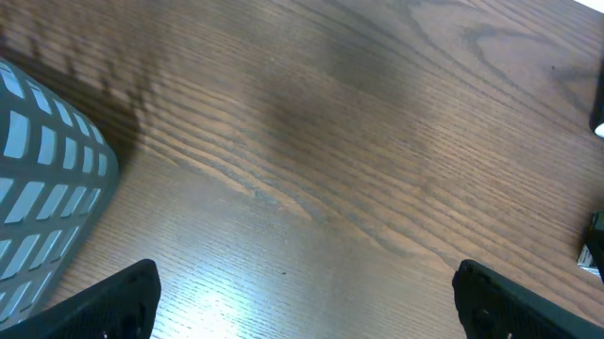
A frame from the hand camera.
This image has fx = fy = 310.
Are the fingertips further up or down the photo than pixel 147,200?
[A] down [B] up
[A] down
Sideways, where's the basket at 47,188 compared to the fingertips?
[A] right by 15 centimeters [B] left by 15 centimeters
[B] left by 15 centimeters
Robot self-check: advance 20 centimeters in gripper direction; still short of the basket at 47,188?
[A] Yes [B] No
[B] No
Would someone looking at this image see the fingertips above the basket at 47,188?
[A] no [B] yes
[A] no
